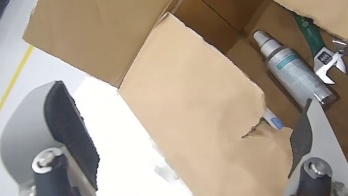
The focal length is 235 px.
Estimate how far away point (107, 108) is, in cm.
55.2
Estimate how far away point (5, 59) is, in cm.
254.4
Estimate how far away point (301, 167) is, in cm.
8.5
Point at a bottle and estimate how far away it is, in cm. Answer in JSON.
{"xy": [292, 68], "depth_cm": 30.7}
